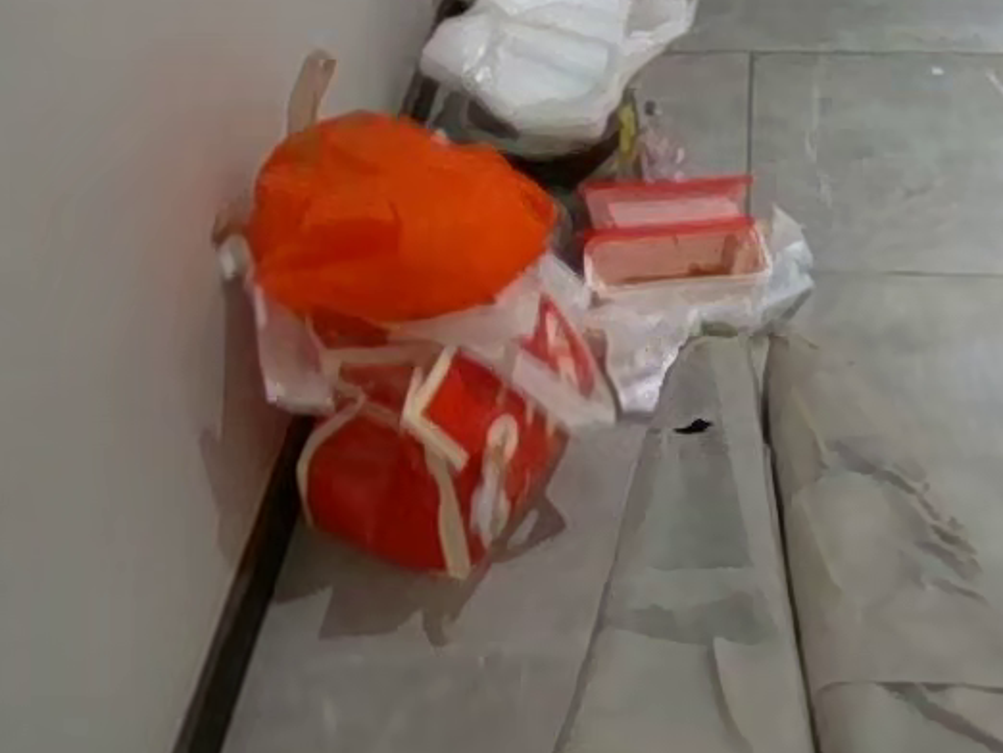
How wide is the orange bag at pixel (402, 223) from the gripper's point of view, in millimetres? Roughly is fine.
roughly 186 mm
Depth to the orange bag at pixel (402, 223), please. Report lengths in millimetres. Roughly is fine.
770 mm, roughly.
